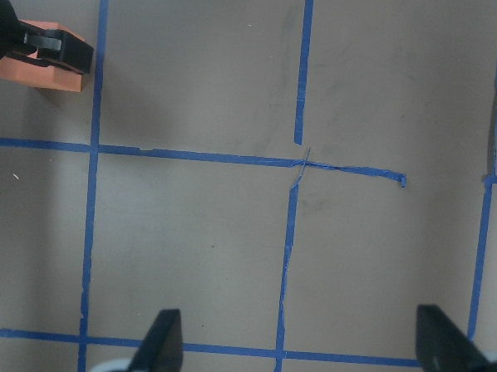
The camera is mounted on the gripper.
Query: With respect to the gripper, is the orange block at (x=51, y=76) located on the left or on the right?
Result: Left
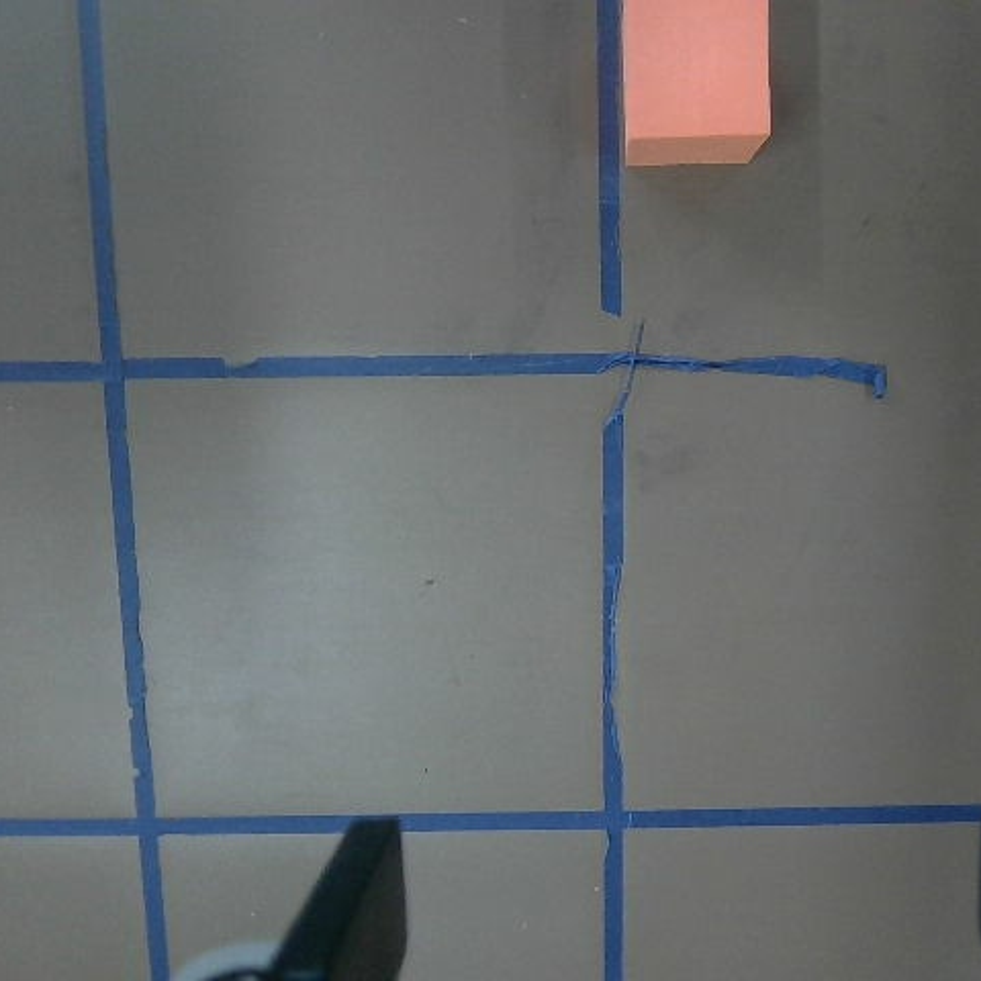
Query: With respect to the gripper, is the orange block at (x=695, y=52) located on the left or on the right?
Result: Right
